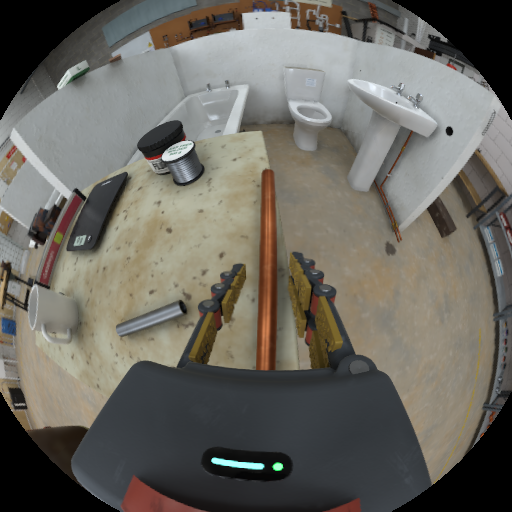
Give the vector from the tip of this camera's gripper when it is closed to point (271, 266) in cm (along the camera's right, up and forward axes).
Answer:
(0.7, 1.1, 3.0)

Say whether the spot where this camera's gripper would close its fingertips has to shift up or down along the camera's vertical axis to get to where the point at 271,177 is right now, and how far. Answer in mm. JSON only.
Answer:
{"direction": "up", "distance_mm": 145}

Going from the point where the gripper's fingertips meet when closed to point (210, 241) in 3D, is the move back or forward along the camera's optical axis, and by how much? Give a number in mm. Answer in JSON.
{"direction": "forward", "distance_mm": 73}

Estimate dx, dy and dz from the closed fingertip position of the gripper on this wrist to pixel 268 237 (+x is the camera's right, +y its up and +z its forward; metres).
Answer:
(0.005, 0.045, 0.043)

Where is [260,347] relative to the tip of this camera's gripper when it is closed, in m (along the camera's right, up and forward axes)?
(-0.006, -0.073, -0.002)

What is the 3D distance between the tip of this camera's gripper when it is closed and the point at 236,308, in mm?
63

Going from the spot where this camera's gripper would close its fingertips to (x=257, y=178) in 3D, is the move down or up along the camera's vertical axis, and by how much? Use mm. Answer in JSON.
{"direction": "up", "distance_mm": 156}

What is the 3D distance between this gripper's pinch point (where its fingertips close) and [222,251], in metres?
0.091

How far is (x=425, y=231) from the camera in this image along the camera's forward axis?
1.030m

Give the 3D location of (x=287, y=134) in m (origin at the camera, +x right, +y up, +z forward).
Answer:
(0.349, 1.345, 1.585)

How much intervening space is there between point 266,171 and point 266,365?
26.7 centimetres

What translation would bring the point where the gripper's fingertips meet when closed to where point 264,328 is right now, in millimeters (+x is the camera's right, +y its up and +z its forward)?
(-2, -53, 4)

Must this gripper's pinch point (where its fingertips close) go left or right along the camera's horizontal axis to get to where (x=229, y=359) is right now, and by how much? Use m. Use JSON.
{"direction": "left", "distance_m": 0.042}

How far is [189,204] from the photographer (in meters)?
0.271

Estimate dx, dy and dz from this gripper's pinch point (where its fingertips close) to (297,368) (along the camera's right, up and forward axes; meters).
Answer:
(0.038, -0.108, 0.002)

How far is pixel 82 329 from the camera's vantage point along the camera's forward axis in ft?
0.645

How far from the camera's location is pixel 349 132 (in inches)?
57.15

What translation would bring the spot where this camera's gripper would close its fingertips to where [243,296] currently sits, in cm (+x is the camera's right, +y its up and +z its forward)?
(-2.6, -2.6, 4.0)
